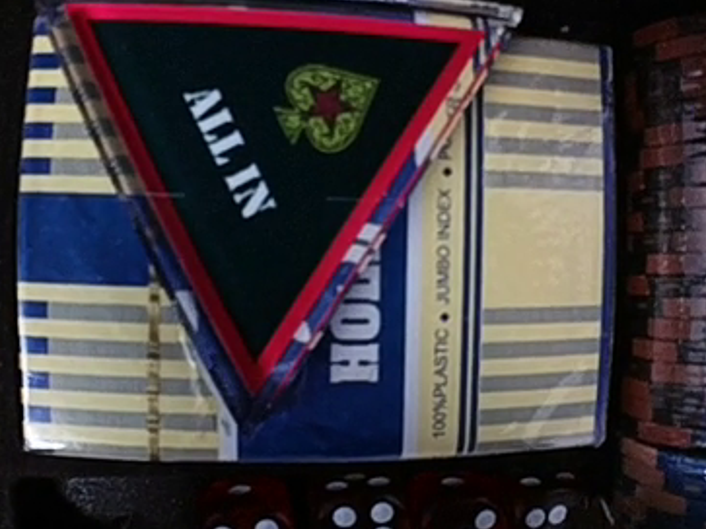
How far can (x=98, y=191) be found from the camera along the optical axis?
0.087m

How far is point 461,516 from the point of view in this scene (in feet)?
0.338

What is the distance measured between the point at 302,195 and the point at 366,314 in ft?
0.063

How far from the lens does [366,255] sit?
0.090 meters

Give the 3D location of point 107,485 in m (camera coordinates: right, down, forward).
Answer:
(-0.043, 0.039, 0.107)

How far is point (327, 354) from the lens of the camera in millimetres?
93

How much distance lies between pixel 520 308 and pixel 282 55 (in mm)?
50

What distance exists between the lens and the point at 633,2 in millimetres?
91

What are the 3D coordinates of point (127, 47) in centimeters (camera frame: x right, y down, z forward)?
(-3.1, -2.9, 8.3)

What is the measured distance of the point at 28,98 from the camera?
85mm

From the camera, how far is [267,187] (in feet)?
0.287

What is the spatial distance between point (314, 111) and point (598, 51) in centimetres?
4.7

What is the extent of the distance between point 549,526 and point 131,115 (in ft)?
0.305

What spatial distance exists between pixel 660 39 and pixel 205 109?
0.071 meters

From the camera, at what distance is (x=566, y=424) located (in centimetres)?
9.9

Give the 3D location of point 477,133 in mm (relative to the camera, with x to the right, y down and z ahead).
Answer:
(18, -19, 95)

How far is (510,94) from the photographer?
9.5 cm
